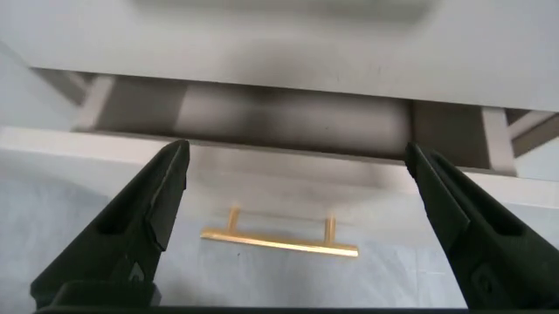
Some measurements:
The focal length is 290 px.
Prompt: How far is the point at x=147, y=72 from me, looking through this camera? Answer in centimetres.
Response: ~21.7 cm.

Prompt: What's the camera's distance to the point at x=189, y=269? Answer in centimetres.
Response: ~66.9 cm.

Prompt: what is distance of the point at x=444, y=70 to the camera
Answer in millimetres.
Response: ~181 mm.

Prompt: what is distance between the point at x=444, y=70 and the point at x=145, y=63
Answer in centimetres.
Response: ~20.5 cm.

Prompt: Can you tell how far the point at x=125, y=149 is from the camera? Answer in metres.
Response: ~0.189 m.

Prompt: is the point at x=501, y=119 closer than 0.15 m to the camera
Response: No.

